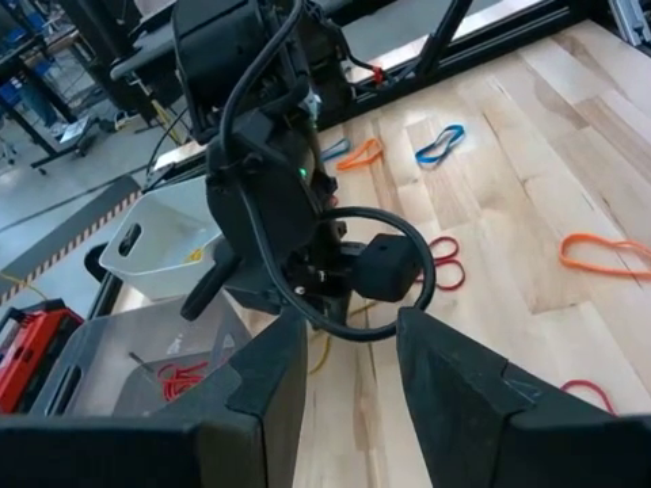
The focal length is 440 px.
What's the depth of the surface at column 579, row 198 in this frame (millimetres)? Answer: Roughly 405 millimetres.
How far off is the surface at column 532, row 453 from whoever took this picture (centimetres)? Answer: I'd estimate 5.2 centimetres.
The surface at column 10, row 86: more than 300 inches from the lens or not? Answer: No
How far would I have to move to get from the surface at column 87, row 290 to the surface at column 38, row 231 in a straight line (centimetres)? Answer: They're about 137.0 centimetres apart.
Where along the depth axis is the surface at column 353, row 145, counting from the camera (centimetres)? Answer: The camera is 63.0 centimetres from the surface at column 353, row 145.
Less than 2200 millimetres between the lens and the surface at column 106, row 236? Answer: No
